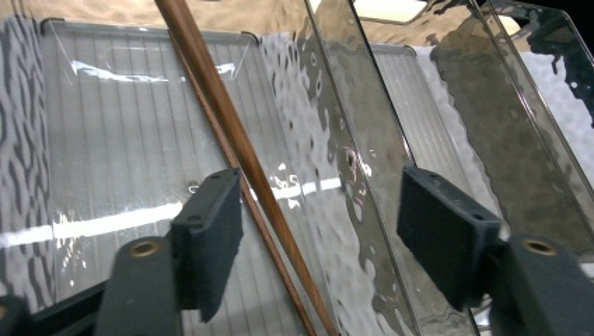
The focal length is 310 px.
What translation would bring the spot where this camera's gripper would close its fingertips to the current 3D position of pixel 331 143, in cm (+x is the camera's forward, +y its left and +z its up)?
(6.8, -1.1, 2.2)

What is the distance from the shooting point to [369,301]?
168 mm

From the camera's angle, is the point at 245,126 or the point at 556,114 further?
the point at 556,114

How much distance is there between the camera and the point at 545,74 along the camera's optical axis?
384 millimetres

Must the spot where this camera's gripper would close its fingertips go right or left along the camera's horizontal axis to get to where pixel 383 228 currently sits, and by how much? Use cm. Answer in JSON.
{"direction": "right", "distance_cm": 3.4}

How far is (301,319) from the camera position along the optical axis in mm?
194

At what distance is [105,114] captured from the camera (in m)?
0.191

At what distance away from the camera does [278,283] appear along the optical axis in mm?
196

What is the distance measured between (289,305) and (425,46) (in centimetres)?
31.3

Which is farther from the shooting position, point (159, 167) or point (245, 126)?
point (245, 126)

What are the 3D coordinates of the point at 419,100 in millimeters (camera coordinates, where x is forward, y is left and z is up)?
(321, -130, 72)

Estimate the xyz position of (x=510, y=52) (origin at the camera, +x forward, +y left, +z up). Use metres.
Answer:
(0.278, -0.197, 0.107)

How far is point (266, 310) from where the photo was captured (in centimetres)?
18.7

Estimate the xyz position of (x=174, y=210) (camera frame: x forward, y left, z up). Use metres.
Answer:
(0.187, 0.075, -0.026)

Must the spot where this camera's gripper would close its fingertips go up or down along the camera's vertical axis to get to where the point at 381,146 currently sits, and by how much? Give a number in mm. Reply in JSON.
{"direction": "up", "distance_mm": 22}

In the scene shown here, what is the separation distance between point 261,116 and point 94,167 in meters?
0.115

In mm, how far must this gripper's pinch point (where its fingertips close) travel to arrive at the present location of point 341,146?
66

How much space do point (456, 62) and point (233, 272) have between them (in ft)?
0.997

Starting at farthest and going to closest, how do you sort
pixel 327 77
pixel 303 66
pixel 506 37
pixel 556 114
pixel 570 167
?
pixel 556 114 > pixel 506 37 > pixel 570 167 > pixel 303 66 > pixel 327 77

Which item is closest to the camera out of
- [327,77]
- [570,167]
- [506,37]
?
[327,77]

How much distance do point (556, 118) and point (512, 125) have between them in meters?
0.171

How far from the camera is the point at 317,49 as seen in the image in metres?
0.184

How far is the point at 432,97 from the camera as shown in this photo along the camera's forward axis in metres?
0.332

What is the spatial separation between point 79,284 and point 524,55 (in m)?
0.530

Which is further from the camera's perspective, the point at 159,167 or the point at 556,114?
the point at 556,114

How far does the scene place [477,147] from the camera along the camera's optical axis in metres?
0.303

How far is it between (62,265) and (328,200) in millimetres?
149
